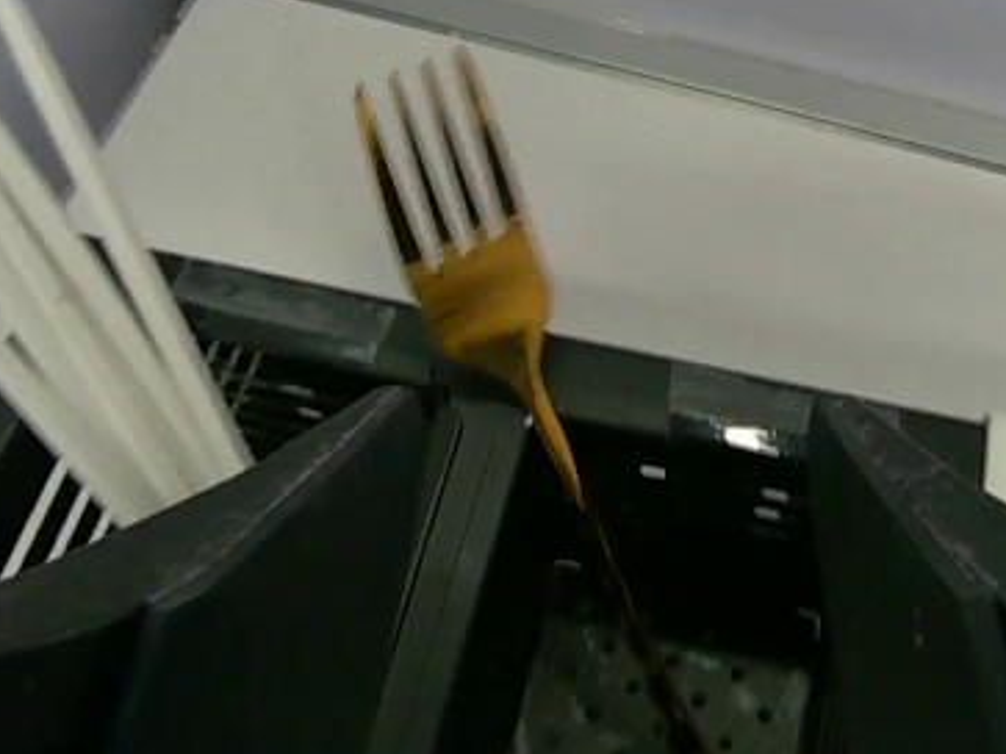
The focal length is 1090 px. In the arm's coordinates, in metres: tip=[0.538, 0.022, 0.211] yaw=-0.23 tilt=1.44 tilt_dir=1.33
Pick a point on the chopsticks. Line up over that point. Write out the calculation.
Chopsticks: at (29, 220)
Going straight down, the gripper lands at: (591, 685)
Offset right in the image: about -0.106 m
Offset up in the image: about 0.047 m
Image right, in the arm's axes = (cos(yaw), sin(yaw)) = (cos(-0.23), sin(-0.23)) = (0.974, -0.228)
Image up, in the arm's axes = (-sin(yaw), cos(yaw)) = (0.228, 0.974)
Move = offset right * image right + offset up * image up = -0.106 * (0.974, -0.228) + 0.047 * (0.228, 0.974) = (-0.093, 0.070) m
Target = tip + move = (0.538, 0.022) + (-0.093, 0.070) = (0.445, 0.092) m
Length of the move = sqrt((-0.093)^2 + 0.070^2) = 0.116 m
Lined up already (within 0.02 m)? 0.116 >= 0.02, so no
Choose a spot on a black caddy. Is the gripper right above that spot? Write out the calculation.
Black caddy: at (264, 303)
Going straight down, the gripper lands at: (591, 685)
Offset right in the image: about -0.068 m
Offset up in the image: about 0.043 m
Image right, in the arm's axes = (cos(yaw), sin(yaw)) = (cos(-0.23), sin(-0.23)) = (0.974, -0.228)
Image up, in the arm's axes = (-sin(yaw), cos(yaw)) = (0.228, 0.974)
Move = offset right * image right + offset up * image up = -0.068 * (0.974, -0.228) + 0.043 * (0.228, 0.974) = (-0.056, 0.057) m
Target = tip + move = (0.538, 0.022) + (-0.056, 0.057) = (0.482, 0.079) m
Length of the move = sqrt((-0.056)^2 + 0.057^2) = 0.080 m
Lined up (within 0.02 m)? 0.080 >= 0.02, so no
